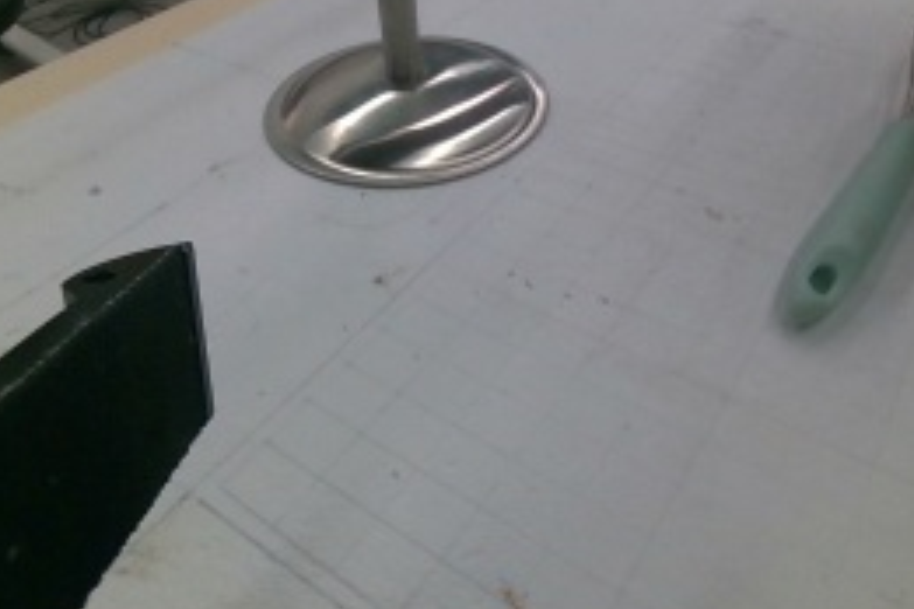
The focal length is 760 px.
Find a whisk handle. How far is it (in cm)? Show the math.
Location: (842, 243)
Opposite edges: (831, 207), (881, 239)
Span in the image = √((881 − 831)² + (239 − 207)²) = 59 px
Actual span ≈ 2.2 cm
Depth = focal length × actual span / span in the image = 760 × 2.2 / 59 = 28.3 cm
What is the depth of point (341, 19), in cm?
49.5
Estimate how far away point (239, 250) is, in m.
0.324
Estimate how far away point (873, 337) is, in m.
0.279
